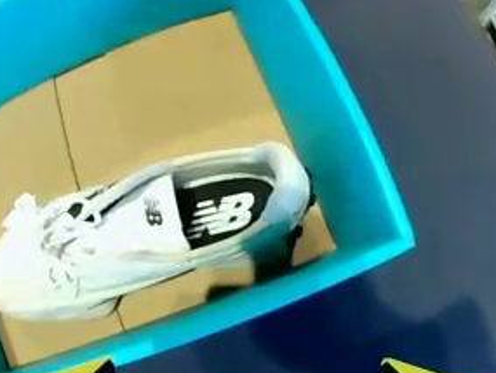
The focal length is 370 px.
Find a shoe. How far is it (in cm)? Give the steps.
Location: (63, 260)
Edge pixels: (133, 175), (158, 281)
Size in pixels = sqrt((158 - 133)^2 + (281 - 175)^2) = 109 px
Real size: about 7.3 cm
Depth = focal length * real size / size in pixels = 370 * 7.3 / 109 = 24.8 cm
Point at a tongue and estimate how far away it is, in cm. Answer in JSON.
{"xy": [145, 222], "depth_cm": 23.1}
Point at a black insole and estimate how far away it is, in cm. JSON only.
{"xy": [221, 208], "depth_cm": 28.4}
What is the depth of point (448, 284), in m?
0.34
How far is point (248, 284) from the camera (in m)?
0.32
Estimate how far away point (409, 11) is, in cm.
37.7
